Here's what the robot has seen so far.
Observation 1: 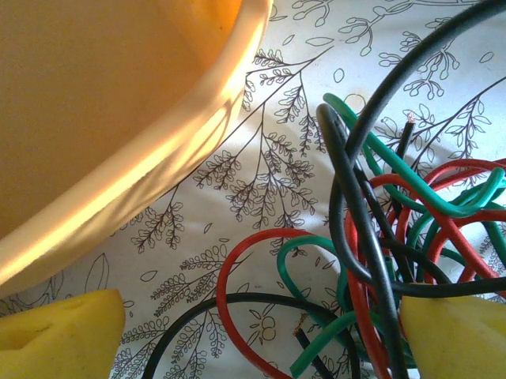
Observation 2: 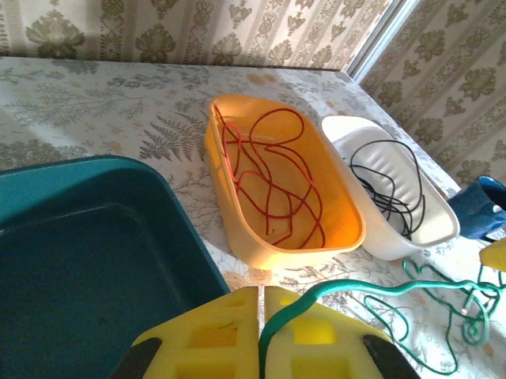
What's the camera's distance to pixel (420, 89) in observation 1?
~125 millimetres.
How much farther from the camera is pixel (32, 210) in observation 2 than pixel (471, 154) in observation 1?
143 millimetres.
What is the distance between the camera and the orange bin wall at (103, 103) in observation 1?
~126 millimetres.
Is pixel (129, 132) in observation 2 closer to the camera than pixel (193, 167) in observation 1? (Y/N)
N.
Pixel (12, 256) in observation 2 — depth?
~251 millimetres.
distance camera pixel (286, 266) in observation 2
~335 millimetres.
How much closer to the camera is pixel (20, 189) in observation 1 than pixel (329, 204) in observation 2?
284 millimetres.
